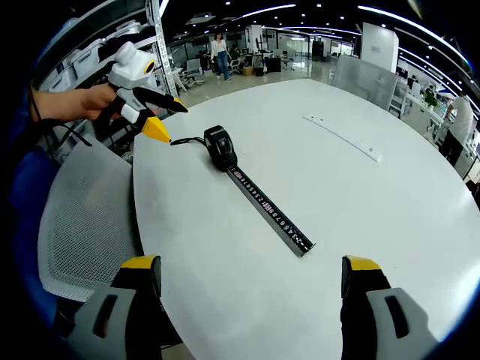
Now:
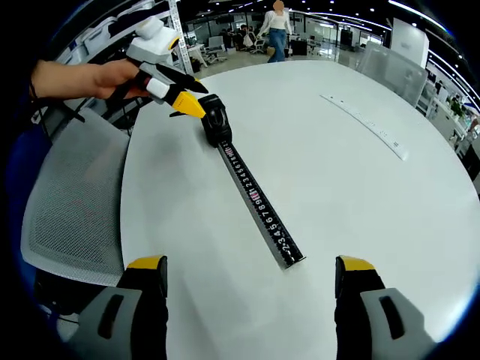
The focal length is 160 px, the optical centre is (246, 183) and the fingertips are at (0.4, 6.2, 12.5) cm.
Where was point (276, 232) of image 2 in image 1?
[289, 230]
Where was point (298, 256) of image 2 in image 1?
[309, 245]
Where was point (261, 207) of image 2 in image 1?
[274, 215]
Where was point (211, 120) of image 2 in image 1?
[222, 149]
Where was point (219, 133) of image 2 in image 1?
[226, 160]
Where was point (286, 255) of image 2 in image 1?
[301, 246]
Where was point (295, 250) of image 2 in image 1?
[307, 241]
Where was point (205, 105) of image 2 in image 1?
[212, 136]
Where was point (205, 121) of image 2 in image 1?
[213, 150]
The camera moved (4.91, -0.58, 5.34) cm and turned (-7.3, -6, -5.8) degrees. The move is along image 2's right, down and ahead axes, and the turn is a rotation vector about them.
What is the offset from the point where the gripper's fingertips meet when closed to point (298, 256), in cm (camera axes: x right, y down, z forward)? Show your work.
Same point in image 1: (309, 245)
Lens distortion: large, but it has little effect on this depth
Without the rotation = (309, 245) rotated by (7.3, 6, 5.8) degrees = (320, 232)
Shift in y = 232 - 256 = -24 px
Pixels from centre = 232 - 183 = 49 px
Depth = (focal length * move down - pixels from centre * move ahead) / shift = (160 * (-0.58) - 49 * 5.34) / (-24) = (-92.8 - 261.66) / (-24) = -354.46 / (-24) = 14.8 cm
Right of the camera ≈ 5.4 cm
Down from the camera ≈ 7.6 cm
Offset = (right, down, depth) - fingertips = (5.4, 7.6, 14.8) - (0.4, 6.2, 12.5) = (5.0, 1.4, 2.3) cm
Between the fingers? no
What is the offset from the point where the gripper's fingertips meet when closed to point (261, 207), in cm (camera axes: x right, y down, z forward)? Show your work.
Same point in image 1: (274, 215)
Lens distortion: small
Without the rotation = (274, 215) rotated by (7.3, 6, 5.8) degrees = (289, 198)
Shift in x = 289 - 261 = 28 px
Pixels from centre = 289 - 246 = 43 px
Depth = (focal length * move right - pixels from centre * move ahead) / shift = (160 * 4.91 - 43 * 5.34) / 28 = (785.6 - 229.62) / 28 = 555.98 / 28 = 19.9 cm
Right of the camera = (x - centre x) * depth / focal length = (261 - 246) * 19.9 / 160 = 1.9 cm
Down from the camera = (y - centre y) * depth / focal length = (207 - 183) * 19.9 / 160 = 3.0 cm
Offset = (right, down, depth) - fingertips = (1.9, 3.0, 19.9) - (0.4, 6.2, 12.5) = (1.5, -3.2, 7.4) cm
Between the fingers? no
